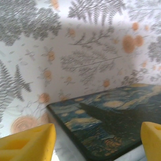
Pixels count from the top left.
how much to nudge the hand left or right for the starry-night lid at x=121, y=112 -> 0.032 m right.
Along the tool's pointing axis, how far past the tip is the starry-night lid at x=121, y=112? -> 0.068 m.
